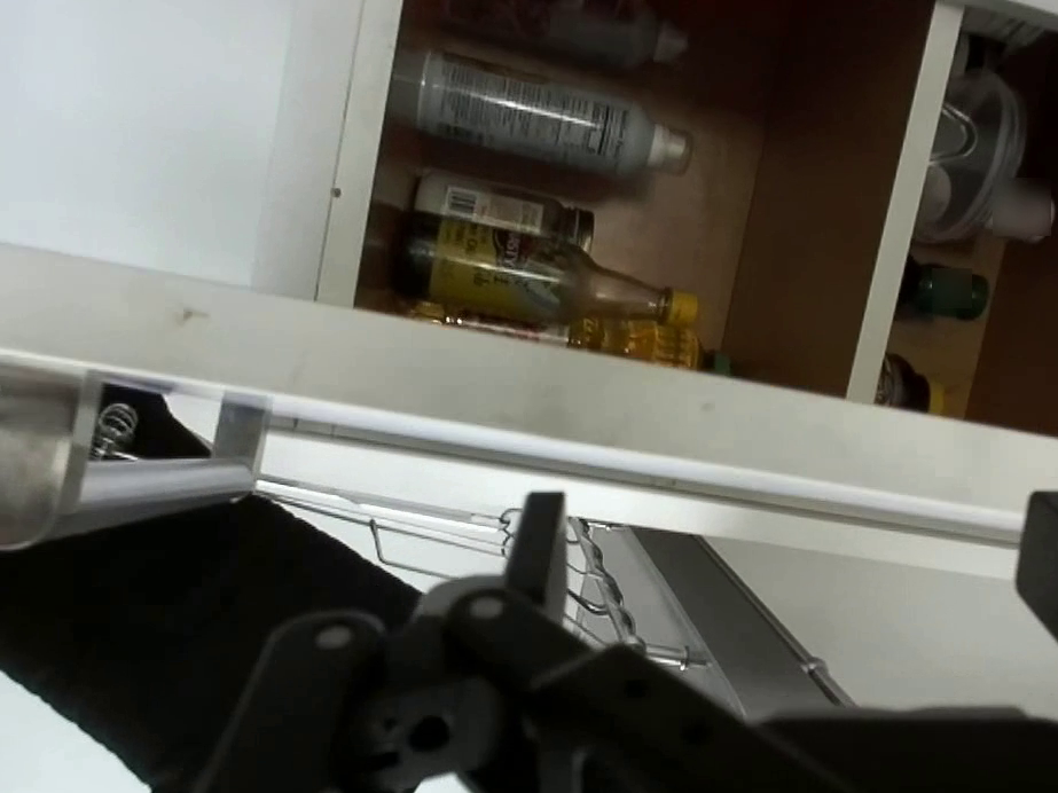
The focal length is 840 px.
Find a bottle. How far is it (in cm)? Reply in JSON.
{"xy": [478, 104], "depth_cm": 56.2}
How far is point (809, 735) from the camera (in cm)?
9.3
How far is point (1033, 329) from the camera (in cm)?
72.0
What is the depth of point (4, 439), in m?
0.154
